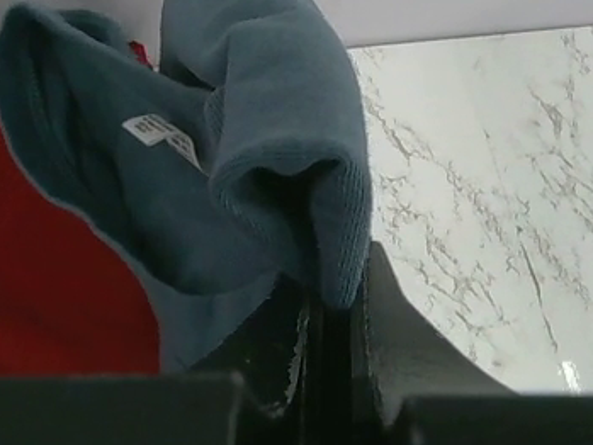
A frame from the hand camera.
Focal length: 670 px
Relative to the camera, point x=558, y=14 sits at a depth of 22.1 in.
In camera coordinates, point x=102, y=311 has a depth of 14.1 in.
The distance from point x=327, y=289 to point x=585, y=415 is 3.0 in.
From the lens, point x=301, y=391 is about 2.8 in away.
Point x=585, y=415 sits 1.3 in from the camera.
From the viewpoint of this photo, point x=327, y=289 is 4.3 in away.
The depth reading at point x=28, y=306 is 13.9 in.
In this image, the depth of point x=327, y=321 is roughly 3.9 in.
